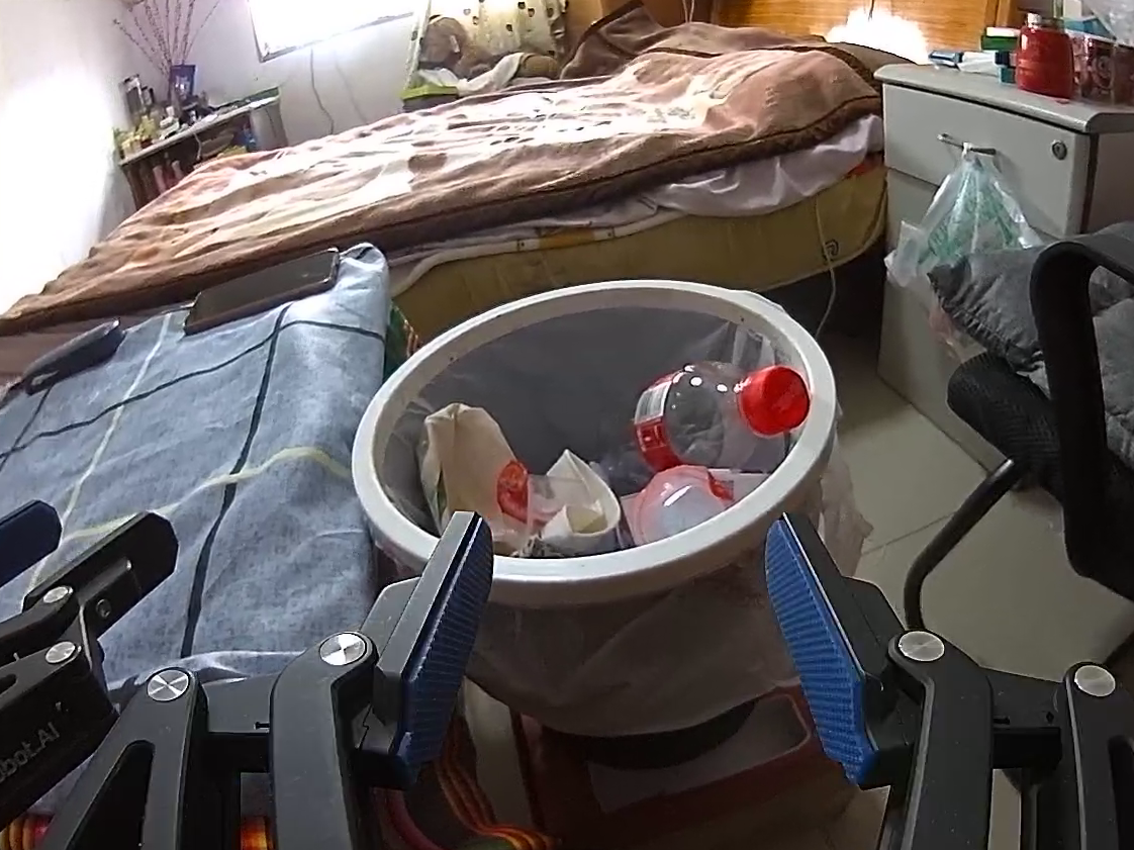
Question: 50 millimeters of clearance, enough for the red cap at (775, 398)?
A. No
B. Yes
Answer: B

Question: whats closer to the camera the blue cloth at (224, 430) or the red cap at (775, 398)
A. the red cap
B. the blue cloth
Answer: A

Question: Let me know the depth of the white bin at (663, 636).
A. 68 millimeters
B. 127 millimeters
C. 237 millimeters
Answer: C

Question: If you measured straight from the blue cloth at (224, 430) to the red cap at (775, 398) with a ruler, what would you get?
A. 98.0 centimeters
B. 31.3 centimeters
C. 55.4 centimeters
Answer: B

